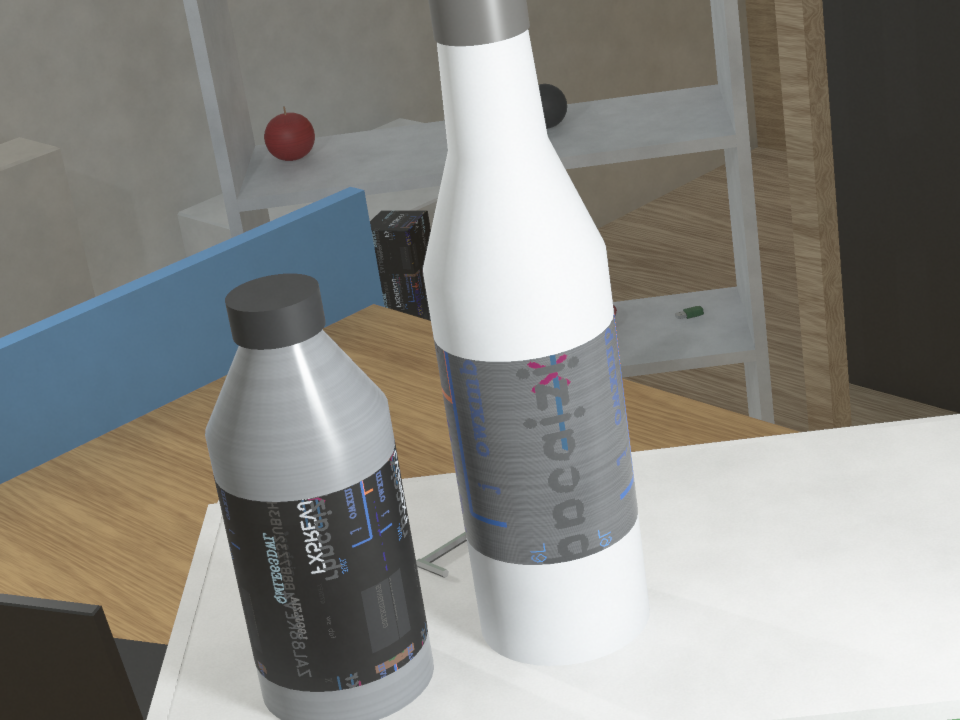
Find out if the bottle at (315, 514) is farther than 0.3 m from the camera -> yep
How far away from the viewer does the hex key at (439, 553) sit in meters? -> 0.76 m
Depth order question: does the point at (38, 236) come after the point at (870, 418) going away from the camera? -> nope
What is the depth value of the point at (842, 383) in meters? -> 3.22 m
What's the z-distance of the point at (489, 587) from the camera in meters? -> 0.68 m
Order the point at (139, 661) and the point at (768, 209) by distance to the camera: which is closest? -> the point at (139, 661)
